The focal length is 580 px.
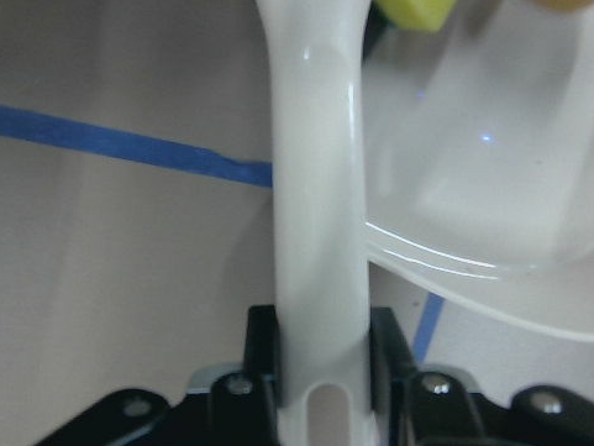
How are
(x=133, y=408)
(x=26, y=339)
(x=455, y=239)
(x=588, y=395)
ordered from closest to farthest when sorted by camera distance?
(x=133, y=408)
(x=26, y=339)
(x=455, y=239)
(x=588, y=395)

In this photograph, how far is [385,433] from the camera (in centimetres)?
13.5

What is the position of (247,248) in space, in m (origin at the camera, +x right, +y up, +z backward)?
(-0.020, -0.010, -0.228)

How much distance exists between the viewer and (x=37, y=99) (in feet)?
0.605

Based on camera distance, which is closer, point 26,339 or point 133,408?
point 133,408

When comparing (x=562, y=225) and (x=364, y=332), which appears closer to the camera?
(x=364, y=332)

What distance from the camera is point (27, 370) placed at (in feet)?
0.683

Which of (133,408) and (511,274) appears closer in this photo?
(133,408)

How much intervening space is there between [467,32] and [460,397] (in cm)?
16.8

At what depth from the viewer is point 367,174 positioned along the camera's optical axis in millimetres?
232

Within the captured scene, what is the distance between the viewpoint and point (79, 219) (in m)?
0.200

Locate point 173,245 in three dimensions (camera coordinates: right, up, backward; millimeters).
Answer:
(-46, -8, -216)

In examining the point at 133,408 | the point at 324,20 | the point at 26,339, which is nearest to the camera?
the point at 133,408

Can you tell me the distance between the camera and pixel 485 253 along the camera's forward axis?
0.262 meters

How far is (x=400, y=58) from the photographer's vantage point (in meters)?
0.225

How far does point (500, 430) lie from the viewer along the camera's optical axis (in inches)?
4.22

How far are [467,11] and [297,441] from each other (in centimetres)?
17.9

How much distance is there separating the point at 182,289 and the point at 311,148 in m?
0.110

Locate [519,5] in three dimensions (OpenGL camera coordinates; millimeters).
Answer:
(91, 89, -236)

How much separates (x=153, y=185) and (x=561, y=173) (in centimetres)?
18.0

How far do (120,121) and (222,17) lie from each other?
0.051 metres

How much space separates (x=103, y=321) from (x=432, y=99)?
0.509 feet

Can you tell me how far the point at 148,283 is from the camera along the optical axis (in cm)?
21.7
